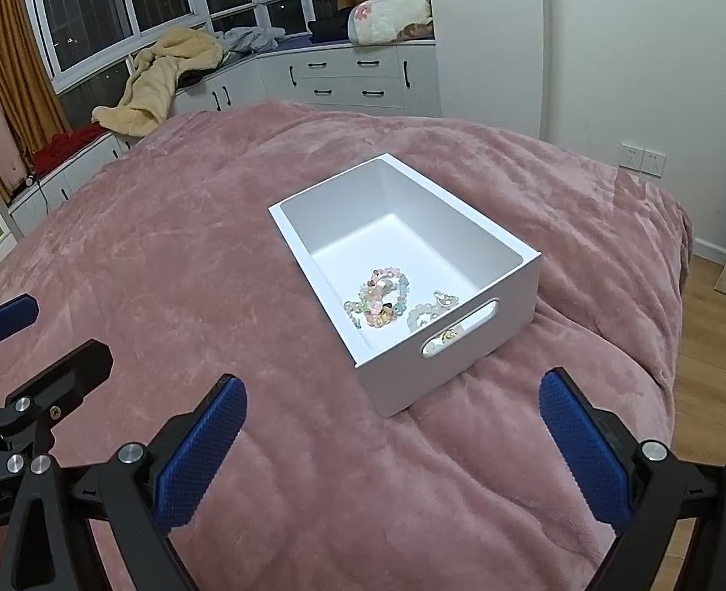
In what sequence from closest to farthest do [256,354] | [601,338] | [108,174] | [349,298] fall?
[601,338]
[256,354]
[349,298]
[108,174]

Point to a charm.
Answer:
(431,311)

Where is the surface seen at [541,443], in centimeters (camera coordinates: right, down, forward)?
(14.3, 12.5, 26.0)

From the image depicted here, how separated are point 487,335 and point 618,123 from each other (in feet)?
3.72

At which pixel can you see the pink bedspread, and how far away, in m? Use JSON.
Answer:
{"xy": [185, 260], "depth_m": 0.572}

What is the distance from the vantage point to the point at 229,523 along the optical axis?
28.5 centimetres

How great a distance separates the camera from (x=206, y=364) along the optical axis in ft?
1.40

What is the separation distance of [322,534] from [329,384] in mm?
155

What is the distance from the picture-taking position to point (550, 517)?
216mm

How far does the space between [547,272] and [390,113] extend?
160.7cm

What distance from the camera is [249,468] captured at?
0.32m

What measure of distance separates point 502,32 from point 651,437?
114.1 centimetres

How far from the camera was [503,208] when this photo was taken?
47.1 centimetres

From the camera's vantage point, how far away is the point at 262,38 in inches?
73.01

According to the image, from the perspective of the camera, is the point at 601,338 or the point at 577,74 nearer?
the point at 601,338

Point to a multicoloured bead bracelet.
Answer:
(380, 299)

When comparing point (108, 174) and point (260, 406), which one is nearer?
point (260, 406)

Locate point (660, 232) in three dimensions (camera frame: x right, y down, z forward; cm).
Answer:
(39.5, -7.7, 36.9)

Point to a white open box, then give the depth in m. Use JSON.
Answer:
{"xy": [485, 302], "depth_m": 0.297}

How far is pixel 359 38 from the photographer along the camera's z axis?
143.6 cm

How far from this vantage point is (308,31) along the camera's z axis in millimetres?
2226
